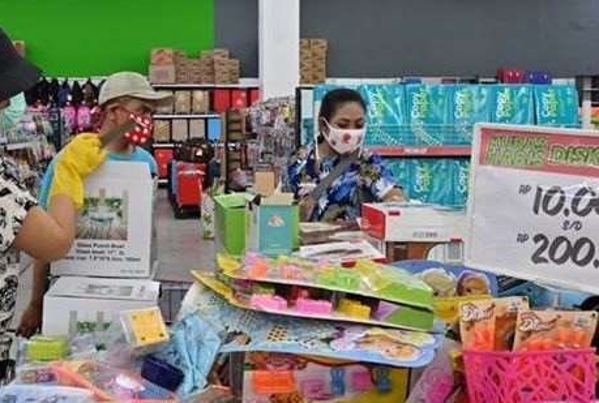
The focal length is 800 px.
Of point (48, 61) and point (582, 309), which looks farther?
point (48, 61)

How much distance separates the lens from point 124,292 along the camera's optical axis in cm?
199

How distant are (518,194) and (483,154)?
137mm

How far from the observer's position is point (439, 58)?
17658mm

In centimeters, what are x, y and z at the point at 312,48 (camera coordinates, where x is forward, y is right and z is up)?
(1597, 26, 306)

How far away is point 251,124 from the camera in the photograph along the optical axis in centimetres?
1073

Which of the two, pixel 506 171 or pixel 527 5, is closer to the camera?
pixel 506 171

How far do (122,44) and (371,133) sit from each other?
11.5 meters

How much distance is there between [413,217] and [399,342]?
699mm

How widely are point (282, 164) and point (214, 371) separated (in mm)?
5831

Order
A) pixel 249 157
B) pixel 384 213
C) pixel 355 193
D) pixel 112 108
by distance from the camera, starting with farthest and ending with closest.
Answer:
pixel 249 157
pixel 355 193
pixel 112 108
pixel 384 213

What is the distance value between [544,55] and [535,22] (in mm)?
761

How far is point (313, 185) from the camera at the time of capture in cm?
347

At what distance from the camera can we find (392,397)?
162 cm

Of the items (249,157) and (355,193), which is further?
(249,157)

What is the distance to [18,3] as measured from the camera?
1631 centimetres

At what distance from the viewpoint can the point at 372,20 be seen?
56.7ft

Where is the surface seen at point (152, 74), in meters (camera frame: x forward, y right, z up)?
(15.59, -2.91, 2.50)

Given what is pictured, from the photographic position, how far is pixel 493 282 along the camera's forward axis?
1958 mm

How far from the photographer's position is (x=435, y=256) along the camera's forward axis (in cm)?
223

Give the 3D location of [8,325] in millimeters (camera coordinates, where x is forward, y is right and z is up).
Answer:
(1977, -730, -311)

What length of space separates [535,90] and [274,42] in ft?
18.9

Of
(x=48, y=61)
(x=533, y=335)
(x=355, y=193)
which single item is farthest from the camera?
(x=48, y=61)
